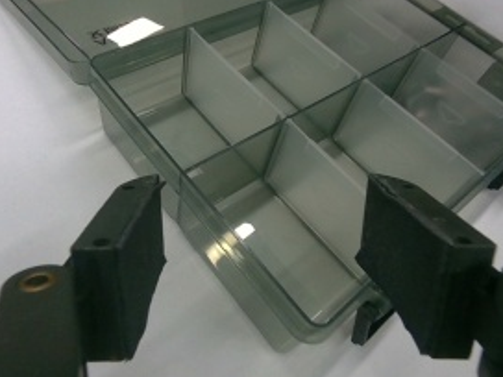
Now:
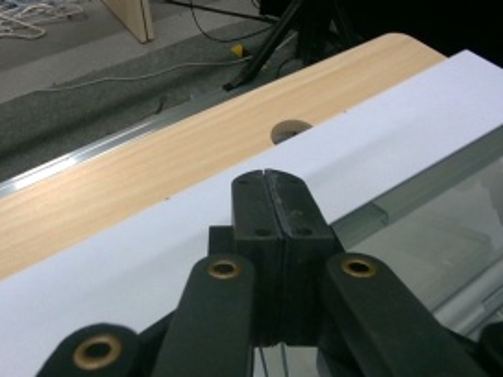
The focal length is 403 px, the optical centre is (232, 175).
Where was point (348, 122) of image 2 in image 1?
out of view
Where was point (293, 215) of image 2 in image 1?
on the gripper
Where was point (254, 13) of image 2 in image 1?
out of view
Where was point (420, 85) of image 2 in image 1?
out of view
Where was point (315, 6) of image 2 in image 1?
out of view
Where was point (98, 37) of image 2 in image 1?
out of view
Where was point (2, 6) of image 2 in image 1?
out of view
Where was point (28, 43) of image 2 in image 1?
out of view
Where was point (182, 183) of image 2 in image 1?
out of view
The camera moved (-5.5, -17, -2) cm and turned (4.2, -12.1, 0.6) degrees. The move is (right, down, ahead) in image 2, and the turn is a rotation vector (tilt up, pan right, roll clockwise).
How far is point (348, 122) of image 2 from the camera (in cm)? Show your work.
In image 1: out of view, so can't triangulate
Depth ≈ 39.3 cm
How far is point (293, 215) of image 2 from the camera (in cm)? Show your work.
In image 1: it moves with the camera, so can't triangulate
Depth ≈ 8.9 cm
